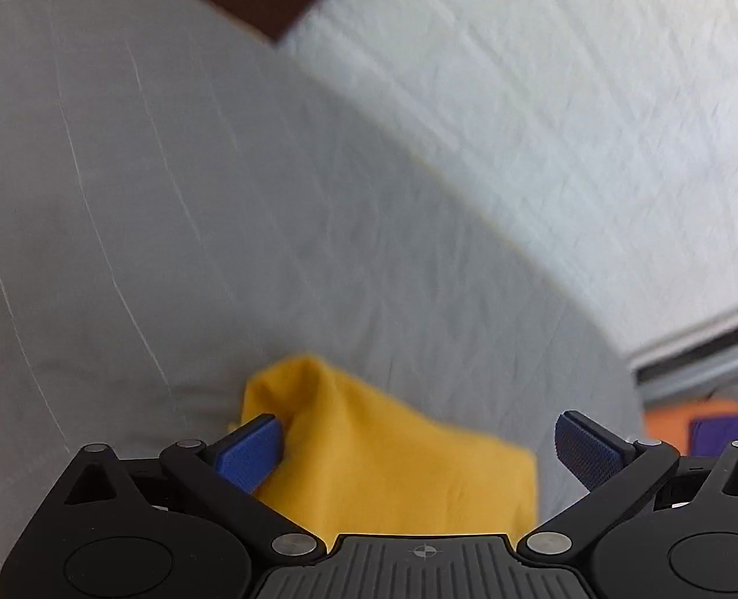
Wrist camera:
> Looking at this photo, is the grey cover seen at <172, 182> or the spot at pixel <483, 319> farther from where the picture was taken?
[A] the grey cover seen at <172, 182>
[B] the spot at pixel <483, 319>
[B] the spot at pixel <483, 319>
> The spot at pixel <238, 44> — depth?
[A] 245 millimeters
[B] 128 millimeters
[A] 245 millimeters
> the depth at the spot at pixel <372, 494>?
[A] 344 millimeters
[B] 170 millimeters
[B] 170 millimeters
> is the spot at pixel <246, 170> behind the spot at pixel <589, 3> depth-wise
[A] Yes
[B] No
[B] No
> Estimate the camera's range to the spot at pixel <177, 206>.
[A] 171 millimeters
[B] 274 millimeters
[A] 171 millimeters
